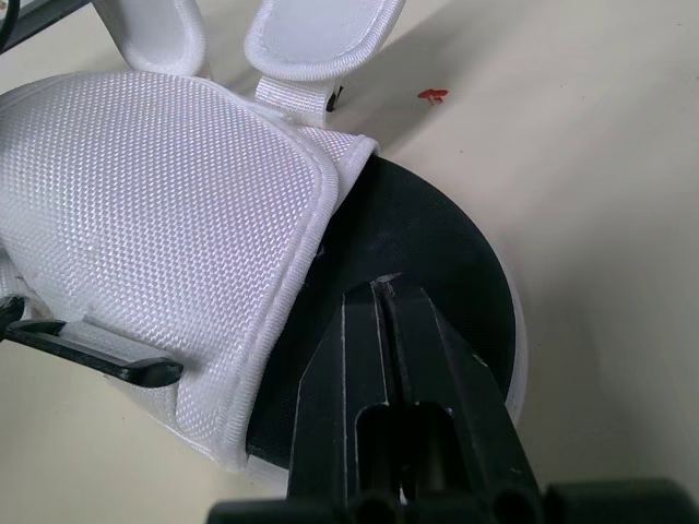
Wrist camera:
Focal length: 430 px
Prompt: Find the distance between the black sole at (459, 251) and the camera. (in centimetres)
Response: 11.9 cm.

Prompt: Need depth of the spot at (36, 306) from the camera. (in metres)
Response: 0.100 m.

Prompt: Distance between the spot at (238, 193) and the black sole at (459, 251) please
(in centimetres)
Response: 6.1 cm.

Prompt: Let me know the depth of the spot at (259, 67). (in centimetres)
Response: 12.7 cm.

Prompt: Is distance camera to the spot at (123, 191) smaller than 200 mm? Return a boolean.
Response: True

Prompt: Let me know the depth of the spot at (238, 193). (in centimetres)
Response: 10.5 cm.

